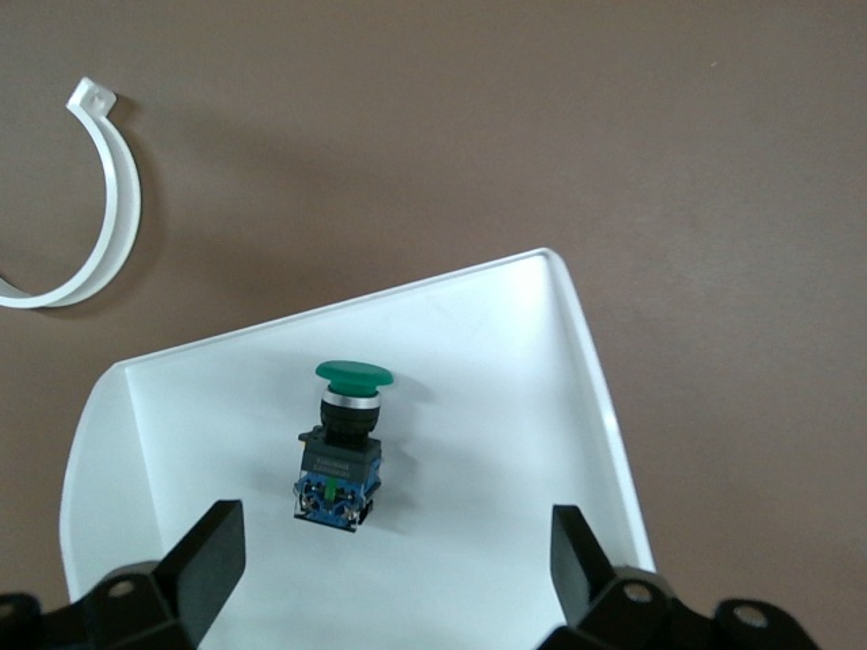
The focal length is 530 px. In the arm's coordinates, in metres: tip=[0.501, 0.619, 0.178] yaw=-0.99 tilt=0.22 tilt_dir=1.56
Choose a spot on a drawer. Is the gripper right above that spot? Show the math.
Drawer: at (501, 367)
Where the gripper would land: (454, 439)
Gap right in the image ≈ 0.025 m
Gap up in the image ≈ 0.038 m
Image right, in the arm's axes = (cos(yaw), sin(yaw)) = (cos(-0.99), sin(-0.99)) = (0.549, -0.836)
Image up, in the arm's axes = (-sin(yaw), cos(yaw)) = (0.836, 0.549)
Move = gap right × image right + gap up × image up = 0.025 × (0.549, -0.836) + 0.038 × (0.836, 0.549) = (0.045, 0.000) m
Target = tip + move = (0.501, 0.619) + (0.045, 0.000) = (0.546, 0.619) m
Length of the move = √(0.045² + 0.000²) = 0.045 m
Lined up (within 0.02 m)? 0.045 ≥ 0.02, so no
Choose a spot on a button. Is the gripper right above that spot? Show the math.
Button: at (346, 434)
Where the gripper would land: (454, 439)
Gap right in the image ≈ -0.052 m
Gap up in the image ≈ 0.007 m
Image right, in the arm's axes = (cos(yaw), sin(yaw)) = (cos(-0.99), sin(-0.99)) = (0.549, -0.836)
Image up, in the arm's axes = (-sin(yaw), cos(yaw)) = (0.836, 0.549)
Move = gap right × image right + gap up × image up = -0.052 × (0.549, -0.836) + 0.007 × (0.836, 0.549) = (-0.023, 0.047) m
Target = tip + move = (0.501, 0.619) + (-0.023, 0.047) = (0.478, 0.666) m
Length of the move = √((-0.023)² + 0.047²) = 0.052 m
Lined up (within 0.02 m)? 0.052 ≥ 0.02, so no
